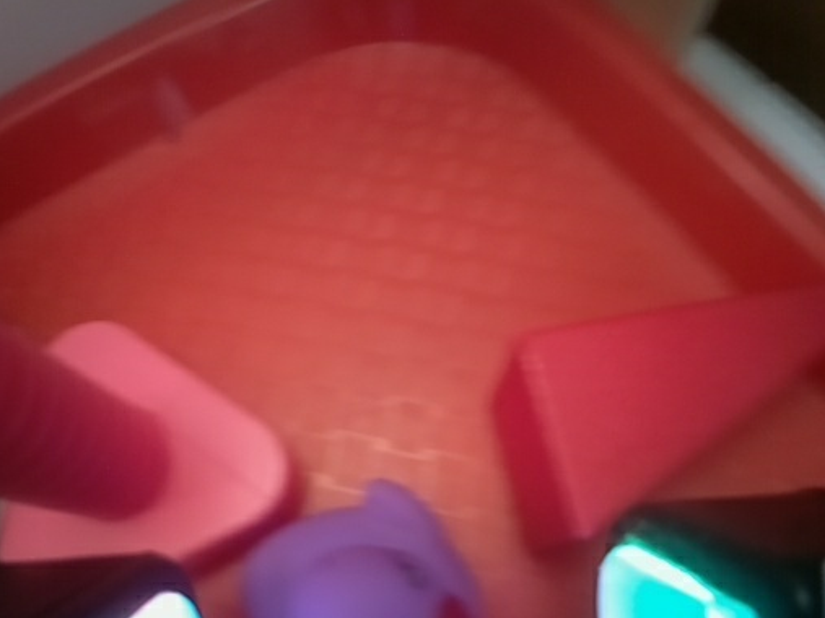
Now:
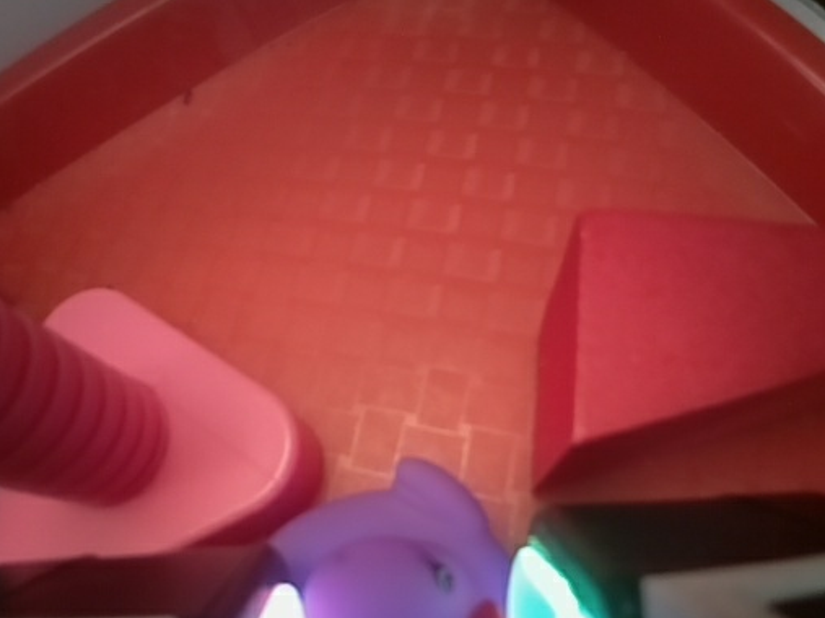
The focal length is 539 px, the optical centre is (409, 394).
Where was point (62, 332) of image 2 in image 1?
[68, 360]
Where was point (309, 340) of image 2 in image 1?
[290, 371]
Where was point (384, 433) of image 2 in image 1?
[357, 455]
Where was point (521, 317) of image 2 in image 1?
[476, 356]
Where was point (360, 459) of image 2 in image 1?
[339, 478]
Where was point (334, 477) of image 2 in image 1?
[312, 493]
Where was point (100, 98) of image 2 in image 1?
[90, 133]
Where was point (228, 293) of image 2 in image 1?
[215, 326]
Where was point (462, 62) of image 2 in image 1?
[428, 122]
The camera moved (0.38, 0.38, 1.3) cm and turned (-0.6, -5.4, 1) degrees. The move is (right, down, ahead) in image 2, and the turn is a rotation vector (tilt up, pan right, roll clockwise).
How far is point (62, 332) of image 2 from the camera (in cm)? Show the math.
In image 1: (68, 360)
Lens distortion: too large to triangulate
Depth by eye ≈ 7.9 cm
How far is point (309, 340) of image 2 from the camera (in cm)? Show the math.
In image 1: (290, 371)
Lens distortion: small
Corrected for the turn = (290, 371) rotated by (0.6, 5.4, -1) degrees = (342, 367)
Disparity in x = 342 − 309 = 33 px
Pixels from centre = 342 − 409 = -67 px
Depth = (focal length × move right − pixels from centre × move ahead) / disparity = (539 × 0.38 − (-67) × 1.3) / 33 = (204.82 − (-87.1)) / 33 = 291.92 / 33 = 8.8 cm
